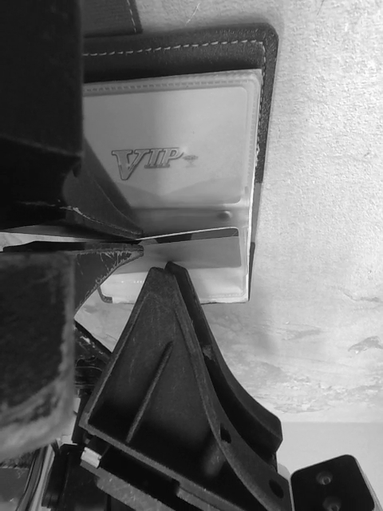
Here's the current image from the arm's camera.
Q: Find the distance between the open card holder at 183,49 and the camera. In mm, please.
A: 97 millimetres
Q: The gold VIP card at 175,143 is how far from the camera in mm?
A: 119 millimetres
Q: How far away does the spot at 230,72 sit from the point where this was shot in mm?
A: 97 millimetres
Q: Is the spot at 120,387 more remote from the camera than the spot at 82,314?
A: No
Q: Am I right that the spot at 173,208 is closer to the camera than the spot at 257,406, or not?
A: Yes
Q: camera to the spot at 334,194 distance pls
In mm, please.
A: 143 millimetres
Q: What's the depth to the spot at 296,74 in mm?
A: 104 millimetres
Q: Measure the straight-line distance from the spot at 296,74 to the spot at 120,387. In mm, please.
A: 150 millimetres
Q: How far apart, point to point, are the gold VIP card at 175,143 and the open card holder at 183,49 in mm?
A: 31 millimetres
